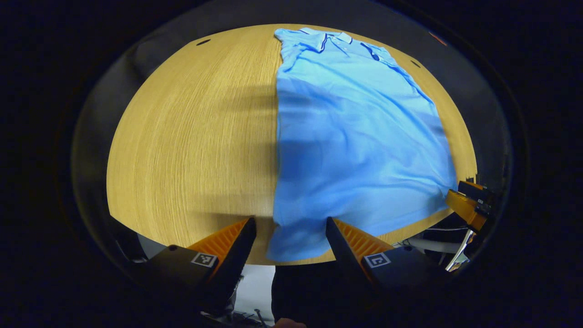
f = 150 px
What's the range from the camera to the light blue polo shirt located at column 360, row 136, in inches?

6

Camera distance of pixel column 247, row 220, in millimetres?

138

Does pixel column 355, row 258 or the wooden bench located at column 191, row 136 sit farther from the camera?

wooden bench located at column 191, row 136

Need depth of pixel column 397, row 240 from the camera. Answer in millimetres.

151

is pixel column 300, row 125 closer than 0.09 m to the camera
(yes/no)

No

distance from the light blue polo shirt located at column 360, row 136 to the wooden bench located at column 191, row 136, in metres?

0.22

